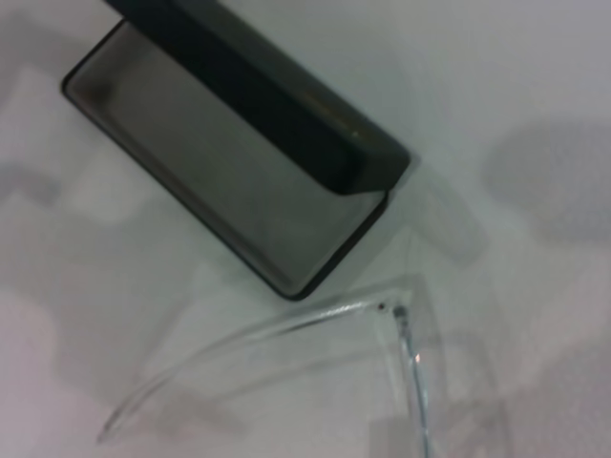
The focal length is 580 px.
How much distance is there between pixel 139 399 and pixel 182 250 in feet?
0.22

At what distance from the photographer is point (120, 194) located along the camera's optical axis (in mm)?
281

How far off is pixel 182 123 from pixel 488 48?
0.15 m

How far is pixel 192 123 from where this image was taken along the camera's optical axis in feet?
0.94

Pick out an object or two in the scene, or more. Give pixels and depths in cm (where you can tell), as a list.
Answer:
- glasses [326,314]
- case [239,190]: 27.4 cm

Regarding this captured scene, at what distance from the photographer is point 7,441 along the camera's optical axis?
258 mm

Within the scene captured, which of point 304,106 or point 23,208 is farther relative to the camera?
point 23,208

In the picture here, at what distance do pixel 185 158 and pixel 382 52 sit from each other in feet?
0.36

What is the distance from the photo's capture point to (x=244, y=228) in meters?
0.27

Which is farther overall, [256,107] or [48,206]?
[48,206]

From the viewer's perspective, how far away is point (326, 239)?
0.26 meters

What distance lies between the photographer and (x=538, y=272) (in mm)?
245

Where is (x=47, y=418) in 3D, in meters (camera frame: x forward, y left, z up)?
(0.258, 0.117, -0.083)

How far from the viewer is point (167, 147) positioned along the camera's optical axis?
285 mm

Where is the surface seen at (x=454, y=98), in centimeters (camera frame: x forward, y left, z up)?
(27.1, -6.7, 6.1)

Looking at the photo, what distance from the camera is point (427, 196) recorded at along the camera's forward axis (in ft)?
0.86

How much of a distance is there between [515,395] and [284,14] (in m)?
0.21
